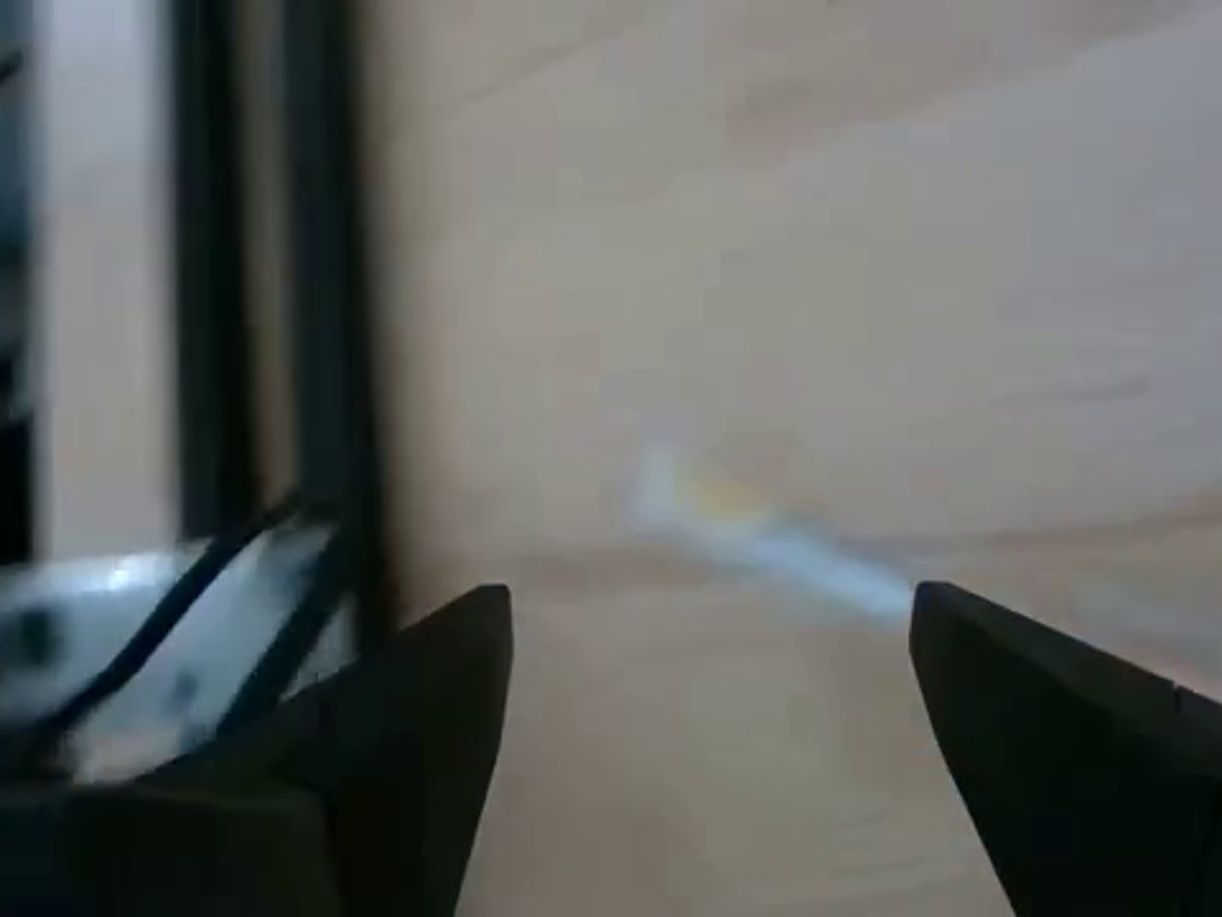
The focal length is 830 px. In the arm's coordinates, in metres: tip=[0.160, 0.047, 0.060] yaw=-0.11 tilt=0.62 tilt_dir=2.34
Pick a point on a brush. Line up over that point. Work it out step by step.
Brush: pixel (765, 531)
Going straight down, the gripper lands at: (866, 560)
Gap right in the image: about -0.024 m
Gap up in the image: about 0.005 m
Image right, in the arm's axes = (cos(yaw), sin(yaw)) = (cos(-0.11), sin(-0.11)) = (0.994, -0.110)
Image up, in the arm's axes = (-sin(yaw), cos(yaw)) = (0.110, 0.994)
Move = gap right * image right + gap up * image up = -0.024 * (0.994, -0.110) + 0.005 * (0.110, 0.994) = (-0.023, 0.008) m
New position = tip + move = (0.160, 0.047) + (-0.023, 0.008) = (0.137, 0.055) m
Length of the move = sqrt((-0.023)^2 + 0.008^2) = 0.024 m
Lined up to begin with (within 0.02 m)? 0.024 >= 0.02, so no
